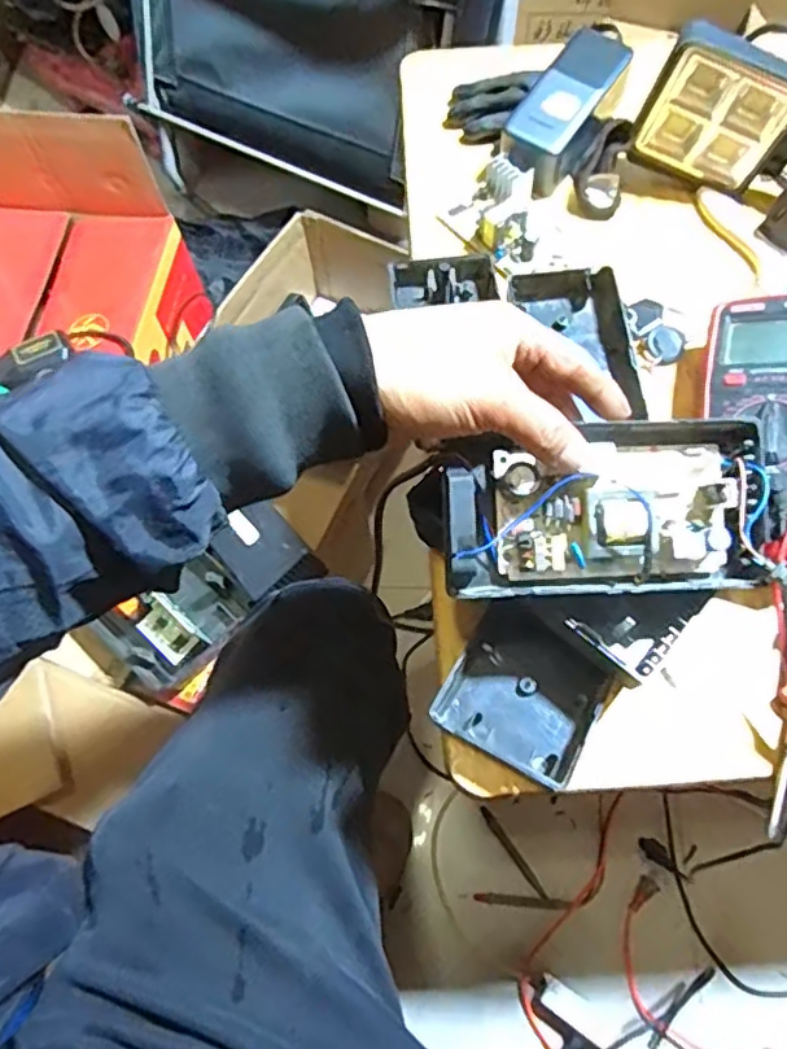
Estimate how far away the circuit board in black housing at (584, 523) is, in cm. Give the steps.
Edges: (443, 515), (768, 501)
Actual size: about 17.0 cm
Size in pixels = sqrt((768 - 443)^2 + (515 - 501)^2) = 325 px
Focal length: about 720 px
Distance = focal length * actual size / size in pixels = 720 * 17.0 / 325 = 37.7 cm
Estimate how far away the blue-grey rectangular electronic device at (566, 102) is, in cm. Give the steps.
Edges: (618, 38), (520, 170)
Actual size: about 13.5 cm
Size in pixels = sqrt((618 - 520)^2 + (170 - 38)^2) = 164 px
Distance = focal length * actual size / size in pixels = 720 * 13.5 / 164 = 59.3 cm
